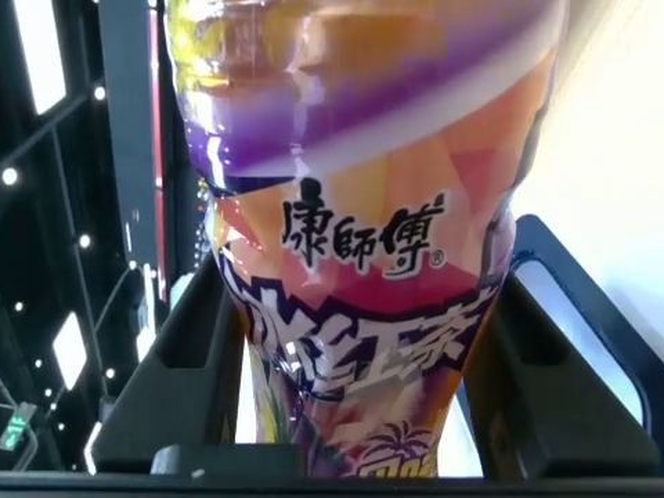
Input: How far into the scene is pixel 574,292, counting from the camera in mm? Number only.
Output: 142
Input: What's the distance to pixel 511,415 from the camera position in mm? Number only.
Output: 80
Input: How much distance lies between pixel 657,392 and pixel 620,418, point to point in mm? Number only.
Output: 49
